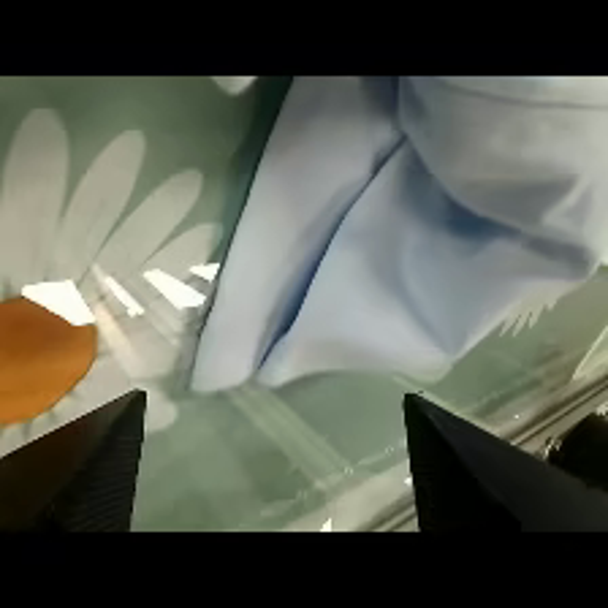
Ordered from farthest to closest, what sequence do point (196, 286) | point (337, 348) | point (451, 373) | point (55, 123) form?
point (451, 373) > point (337, 348) > point (196, 286) > point (55, 123)

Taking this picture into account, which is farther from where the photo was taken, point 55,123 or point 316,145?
point 316,145

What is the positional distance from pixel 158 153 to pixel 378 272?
0.12 metres

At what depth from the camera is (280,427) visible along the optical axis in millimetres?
265

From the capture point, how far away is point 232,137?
17.2 cm

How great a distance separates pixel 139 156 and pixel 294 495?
199mm

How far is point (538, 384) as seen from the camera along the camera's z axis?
1.644ft

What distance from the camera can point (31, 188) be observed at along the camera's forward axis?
141mm

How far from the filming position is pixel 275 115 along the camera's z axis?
179 mm

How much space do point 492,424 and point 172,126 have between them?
0.38 meters

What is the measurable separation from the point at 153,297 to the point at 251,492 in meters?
0.13

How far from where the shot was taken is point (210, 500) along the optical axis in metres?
0.26

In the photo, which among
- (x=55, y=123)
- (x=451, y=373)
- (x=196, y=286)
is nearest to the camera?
(x=55, y=123)

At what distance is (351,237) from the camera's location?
23.2 cm

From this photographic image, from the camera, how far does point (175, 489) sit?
23.7 centimetres

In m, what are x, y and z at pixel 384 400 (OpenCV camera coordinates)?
(0.050, 0.042, 0.321)

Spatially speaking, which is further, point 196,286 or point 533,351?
point 533,351

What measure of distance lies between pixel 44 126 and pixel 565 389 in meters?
0.54

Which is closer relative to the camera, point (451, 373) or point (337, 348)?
point (337, 348)

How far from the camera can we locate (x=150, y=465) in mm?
219

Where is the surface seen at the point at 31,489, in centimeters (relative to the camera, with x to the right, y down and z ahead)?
(-3.0, 2.1, 7.8)

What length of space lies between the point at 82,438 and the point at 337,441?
22.6cm

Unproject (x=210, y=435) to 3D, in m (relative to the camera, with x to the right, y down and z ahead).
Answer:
(-0.026, 0.043, 0.234)
